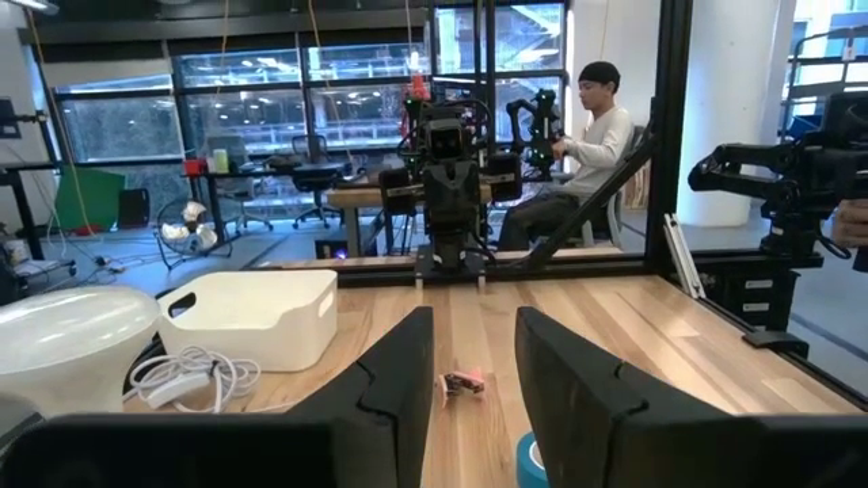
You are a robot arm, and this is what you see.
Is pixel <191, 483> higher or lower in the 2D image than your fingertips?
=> lower
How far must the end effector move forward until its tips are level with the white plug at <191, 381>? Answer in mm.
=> 272
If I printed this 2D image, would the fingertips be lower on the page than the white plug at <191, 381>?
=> no
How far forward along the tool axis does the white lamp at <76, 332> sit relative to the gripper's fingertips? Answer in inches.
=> 3.9
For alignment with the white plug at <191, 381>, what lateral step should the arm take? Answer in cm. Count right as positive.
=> -26.0
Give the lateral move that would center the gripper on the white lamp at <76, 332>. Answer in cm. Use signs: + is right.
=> -19.8
